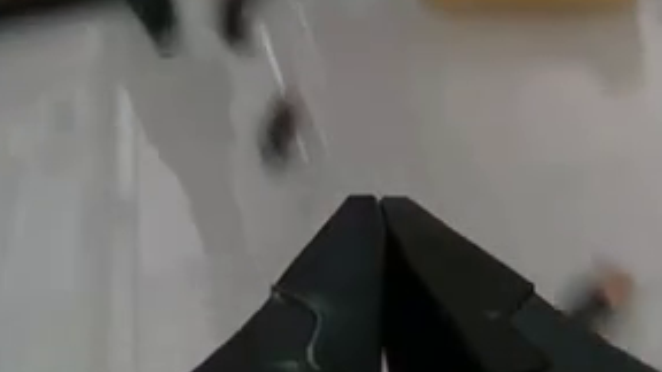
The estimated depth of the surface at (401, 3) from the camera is 50.9 cm.
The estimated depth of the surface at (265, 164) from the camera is 38.5 cm.
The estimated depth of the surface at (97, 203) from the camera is 37.9 cm.
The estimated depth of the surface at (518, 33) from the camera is 45.5 cm.
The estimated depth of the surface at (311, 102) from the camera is 42.7 cm.
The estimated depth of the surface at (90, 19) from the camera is 56.5 cm.
